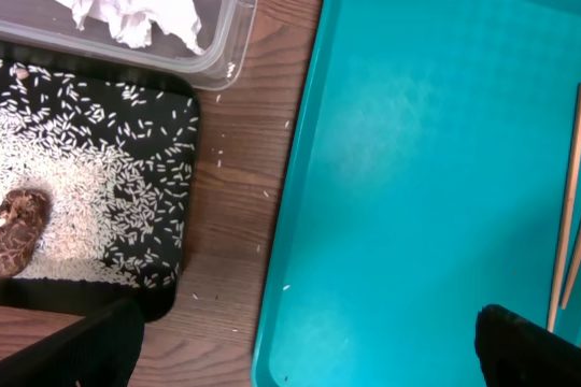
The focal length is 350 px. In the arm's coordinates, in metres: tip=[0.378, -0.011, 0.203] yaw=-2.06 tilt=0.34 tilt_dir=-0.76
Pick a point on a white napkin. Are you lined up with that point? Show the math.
White napkin: pixel (174, 17)
Where the gripper would land: (286, 204)
Error right in the picture ≈ -0.079 m
Error up in the picture ≈ 0.136 m
Picture right, in the arm's axes = (cos(yaw), sin(yaw)) = (cos(-2.06), sin(-2.06)) = (-0.470, -0.883)
Picture up, in the arm's axes = (-sin(yaw), cos(yaw)) = (0.883, -0.470)
Move = error right · picture right + error up · picture up = -0.079 · (-0.470, -0.883) + 0.136 · (0.883, -0.470) = (0.157, 0.006) m
Target = tip + move = (0.378, -0.011) + (0.157, 0.006) = (0.535, -0.005) m
Distance to move = √(0.157² + 0.006²) = 0.157 m
Lined up (within 0.02 m)? 0.157 ≥ 0.02, so no
